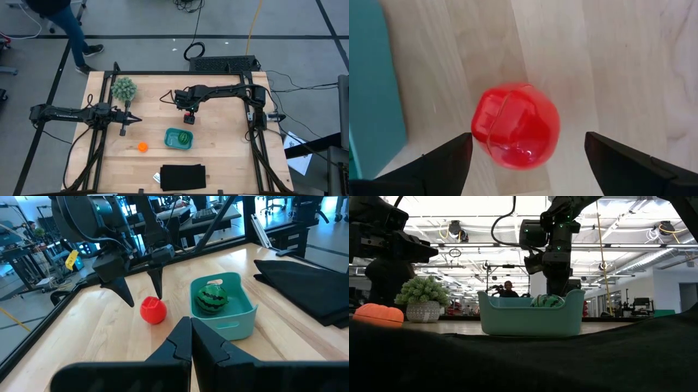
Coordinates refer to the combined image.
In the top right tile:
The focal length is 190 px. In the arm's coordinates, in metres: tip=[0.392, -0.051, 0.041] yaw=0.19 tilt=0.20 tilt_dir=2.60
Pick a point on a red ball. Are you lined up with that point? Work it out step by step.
Red ball: at (515, 126)
Spot straight below the gripper: (528, 139)
Error right in the image ≈ -0.006 m
Error up in the image ≈ 0.010 m
Image right, in the arm's axes = (cos(yaw), sin(yaw)) = (cos(0.19), sin(0.19)) = (0.982, 0.189)
Image up, in the arm's axes = (-sin(yaw), cos(yaw)) = (-0.189, 0.982)
Move = error right * image right + error up * image up = -0.006 * (0.982, 0.189) + 0.010 * (-0.189, 0.982) = (-0.008, 0.009) m
Target = tip + move = (0.392, -0.051) + (-0.008, 0.009) = (0.384, -0.042) m
Distance to move = sqrt((-0.008)^2 + 0.009^2) = 0.012 m
Lined up (within 0.02 m)? 0.012 < 0.02, so yes
